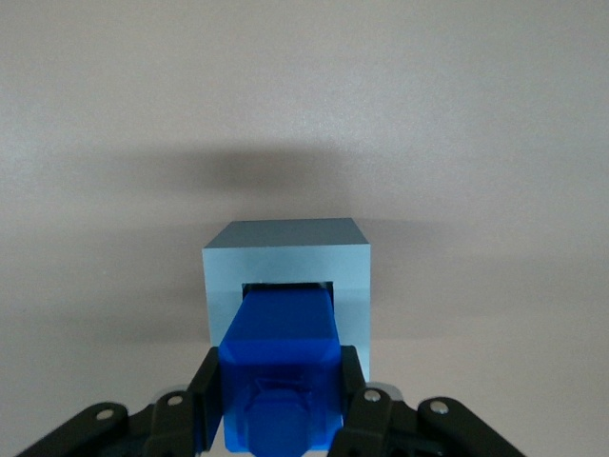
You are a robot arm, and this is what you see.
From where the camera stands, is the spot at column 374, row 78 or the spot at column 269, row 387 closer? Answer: The spot at column 269, row 387.
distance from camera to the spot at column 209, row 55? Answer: Around 25.0 cm.
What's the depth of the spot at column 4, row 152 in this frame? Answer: Around 26.0 cm.
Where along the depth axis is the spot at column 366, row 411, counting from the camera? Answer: Around 9.8 cm.
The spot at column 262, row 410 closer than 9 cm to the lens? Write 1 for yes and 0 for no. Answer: 0
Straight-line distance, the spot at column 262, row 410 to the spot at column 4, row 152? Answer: Around 27.0 cm.
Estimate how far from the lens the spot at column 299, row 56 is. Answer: Around 25.1 cm.
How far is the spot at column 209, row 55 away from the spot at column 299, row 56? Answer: Around 6.1 cm.
